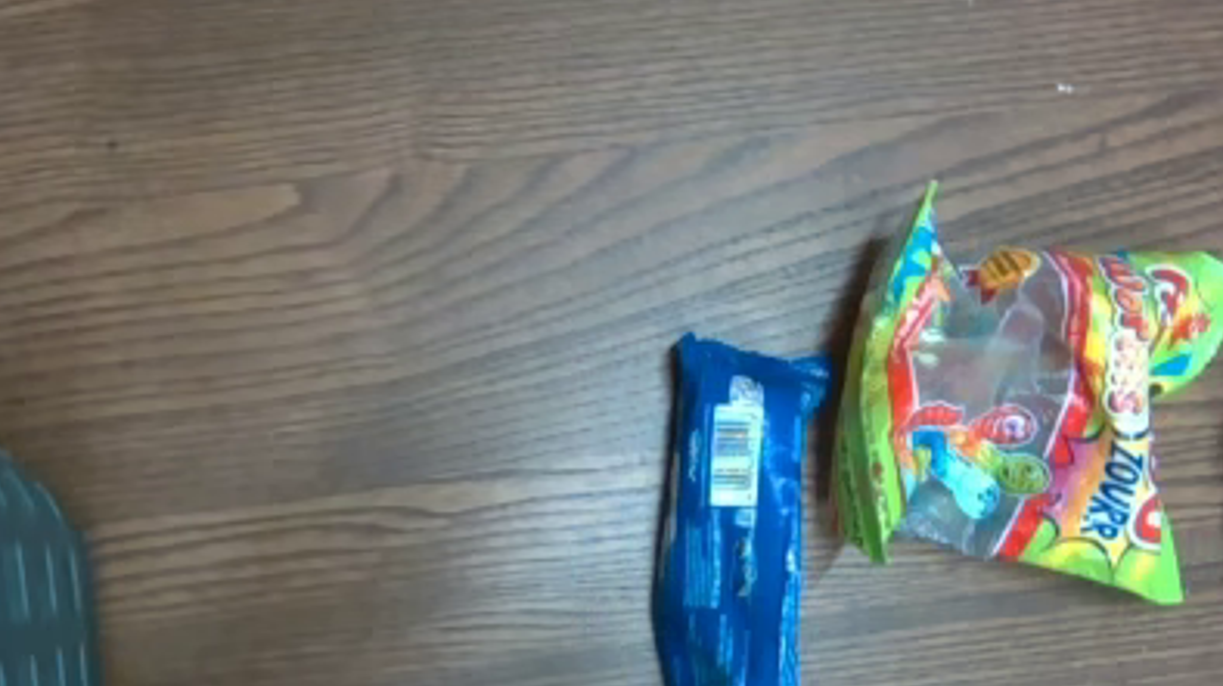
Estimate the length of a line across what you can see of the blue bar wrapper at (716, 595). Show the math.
Physical span ≈ 5.3 cm
Endpoints: (656, 595), (796, 597)
Span in pixels = √((796 − 656)² + (597 − 595)²) = 140 px
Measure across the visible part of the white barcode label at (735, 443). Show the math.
Physical span ≈ 3.7 cm
Endpoints: (732, 507), (738, 405)
Span in pixels = √((738 − 732)² + (507 − 405)²) = 102 px
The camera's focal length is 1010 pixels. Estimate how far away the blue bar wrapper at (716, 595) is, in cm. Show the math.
Distance from the camera = focal length × physical span ÷ span in pixels = 1010 × 5.3 ÷ 140 = 38.2 cm
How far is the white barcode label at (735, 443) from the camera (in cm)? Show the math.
Distance from the camera = focal length × physical span ÷ span in pixels = 1010 × 3.7 ÷ 102 = 36.6 cm
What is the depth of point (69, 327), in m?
0.38
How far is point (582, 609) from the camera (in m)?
0.39
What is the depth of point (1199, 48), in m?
0.41
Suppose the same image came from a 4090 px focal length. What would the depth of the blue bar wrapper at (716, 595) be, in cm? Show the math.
Distance from the camera = focal length × physical span ÷ span in pixels = 4090 × 5.3 ÷ 140 = 154.8 cm
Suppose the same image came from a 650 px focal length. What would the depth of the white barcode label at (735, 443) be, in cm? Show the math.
Distance from the camera = focal length × physical span ÷ span in pixels = 650 × 3.7 ÷ 102 = 23.6 cm
